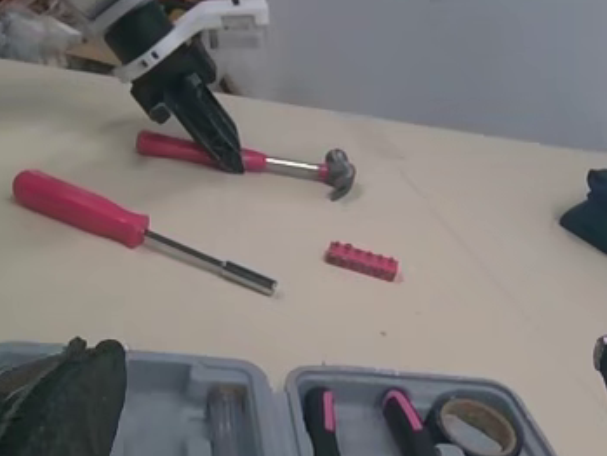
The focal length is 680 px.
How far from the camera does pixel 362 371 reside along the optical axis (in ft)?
1.03

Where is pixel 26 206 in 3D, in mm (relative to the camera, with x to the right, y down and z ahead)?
(-168, -12, 424)

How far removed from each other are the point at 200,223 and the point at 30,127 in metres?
0.17

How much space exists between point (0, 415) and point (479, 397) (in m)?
0.29

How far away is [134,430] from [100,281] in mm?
126

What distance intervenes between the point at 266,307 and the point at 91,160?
0.627 ft

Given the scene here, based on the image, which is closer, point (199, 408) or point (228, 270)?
point (199, 408)

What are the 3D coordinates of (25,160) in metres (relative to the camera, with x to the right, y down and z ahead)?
(-0.187, -0.044, 0.472)

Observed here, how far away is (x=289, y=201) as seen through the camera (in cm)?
51.7

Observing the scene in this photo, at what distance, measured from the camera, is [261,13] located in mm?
516

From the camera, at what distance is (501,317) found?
1.448ft

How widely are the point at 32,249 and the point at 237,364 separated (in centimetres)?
15.8

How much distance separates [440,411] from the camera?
0.31 metres

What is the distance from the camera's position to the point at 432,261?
0.49m

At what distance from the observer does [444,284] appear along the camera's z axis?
0.46 metres

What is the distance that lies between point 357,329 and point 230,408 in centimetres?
12.1

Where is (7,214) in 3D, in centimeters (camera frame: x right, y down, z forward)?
(-17.5, -0.7, 41.3)

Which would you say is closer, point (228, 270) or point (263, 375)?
point (263, 375)

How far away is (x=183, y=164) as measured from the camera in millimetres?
526

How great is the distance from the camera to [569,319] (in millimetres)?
463
